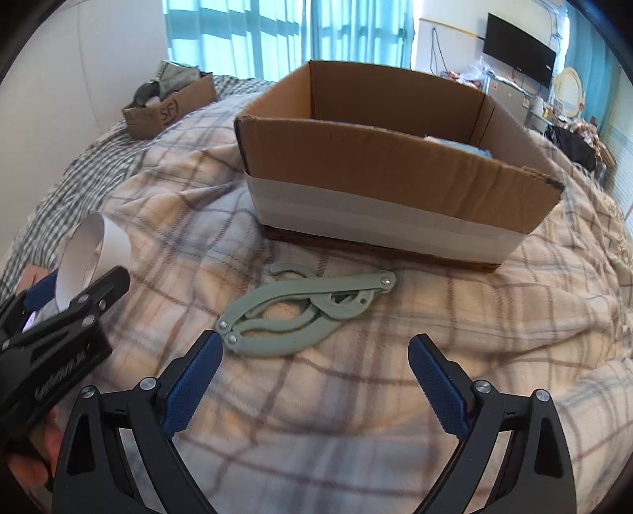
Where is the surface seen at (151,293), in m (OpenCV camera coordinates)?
(-0.140, 0.023, 0.172)

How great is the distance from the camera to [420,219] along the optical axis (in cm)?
14.3

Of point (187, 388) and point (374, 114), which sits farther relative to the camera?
point (374, 114)

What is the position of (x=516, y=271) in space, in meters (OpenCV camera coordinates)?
(0.184, 0.006, 0.169)

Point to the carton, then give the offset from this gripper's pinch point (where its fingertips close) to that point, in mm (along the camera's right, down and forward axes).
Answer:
(392,186), offset (41, -81, -2)

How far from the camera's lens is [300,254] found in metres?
0.188

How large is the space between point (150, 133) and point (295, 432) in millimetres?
604

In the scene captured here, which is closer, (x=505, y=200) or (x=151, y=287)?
(x=505, y=200)

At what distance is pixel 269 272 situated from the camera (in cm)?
18.2

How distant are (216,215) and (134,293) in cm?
10.5

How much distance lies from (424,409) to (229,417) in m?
0.123

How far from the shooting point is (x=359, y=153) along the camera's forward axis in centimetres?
11.6

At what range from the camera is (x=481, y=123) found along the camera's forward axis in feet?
0.671

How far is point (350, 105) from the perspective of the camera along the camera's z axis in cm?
24.5

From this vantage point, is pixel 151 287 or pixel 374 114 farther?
pixel 374 114

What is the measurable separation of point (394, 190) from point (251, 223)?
0.385 feet

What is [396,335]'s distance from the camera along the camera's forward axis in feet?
0.481

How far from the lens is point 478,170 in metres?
0.103

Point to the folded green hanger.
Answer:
[305, 312]
